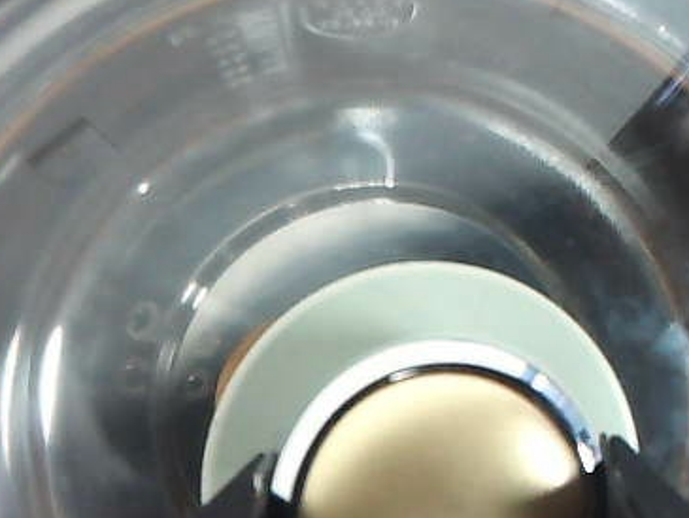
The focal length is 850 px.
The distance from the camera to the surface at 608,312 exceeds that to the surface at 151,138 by 50 mm.
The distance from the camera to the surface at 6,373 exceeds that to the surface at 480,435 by 110 mm.
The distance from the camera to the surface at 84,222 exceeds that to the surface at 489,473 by 112 mm.
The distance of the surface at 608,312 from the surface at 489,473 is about 171 mm.
